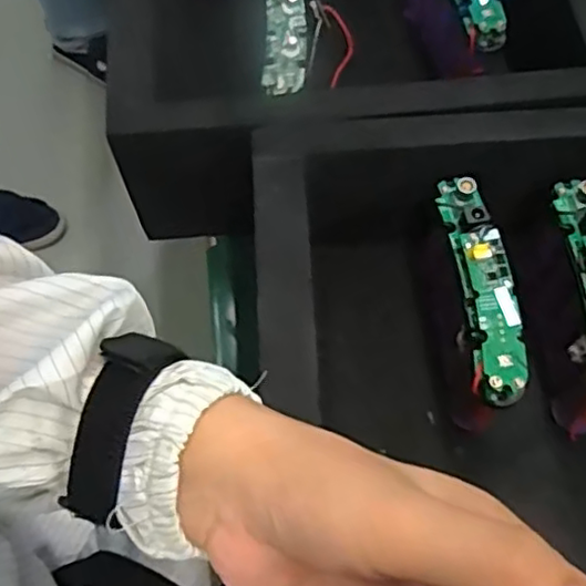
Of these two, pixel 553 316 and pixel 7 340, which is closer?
pixel 7 340

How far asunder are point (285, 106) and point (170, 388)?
0.192 m

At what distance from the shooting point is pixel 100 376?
25.6 cm

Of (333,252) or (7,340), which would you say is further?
(333,252)

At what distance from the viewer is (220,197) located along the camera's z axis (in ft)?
1.388

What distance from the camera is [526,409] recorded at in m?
0.399

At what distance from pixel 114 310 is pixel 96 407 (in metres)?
0.035

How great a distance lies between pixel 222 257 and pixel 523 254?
0.188 meters

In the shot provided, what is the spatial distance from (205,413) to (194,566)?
0.288 m

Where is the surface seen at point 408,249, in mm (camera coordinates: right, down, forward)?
(70, -27, 425)

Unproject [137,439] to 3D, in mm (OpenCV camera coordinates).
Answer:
(-53, 50, 242)

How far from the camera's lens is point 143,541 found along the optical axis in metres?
0.249

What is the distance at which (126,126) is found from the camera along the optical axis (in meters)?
0.366

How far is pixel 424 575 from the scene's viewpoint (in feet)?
0.597

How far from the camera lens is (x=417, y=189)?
0.392 metres

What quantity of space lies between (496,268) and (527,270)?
0.274 feet

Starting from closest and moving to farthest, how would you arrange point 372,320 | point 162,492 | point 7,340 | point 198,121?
point 162,492
point 7,340
point 198,121
point 372,320

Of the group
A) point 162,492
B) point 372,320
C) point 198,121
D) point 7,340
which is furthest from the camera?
point 372,320

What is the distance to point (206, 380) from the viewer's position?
9.65 inches

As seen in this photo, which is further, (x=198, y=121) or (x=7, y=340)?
(x=198, y=121)

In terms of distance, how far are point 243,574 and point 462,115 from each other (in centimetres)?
25.0

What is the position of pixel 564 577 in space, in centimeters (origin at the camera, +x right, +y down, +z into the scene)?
(6.4, 6.7, 16.8)

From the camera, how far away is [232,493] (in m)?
0.229
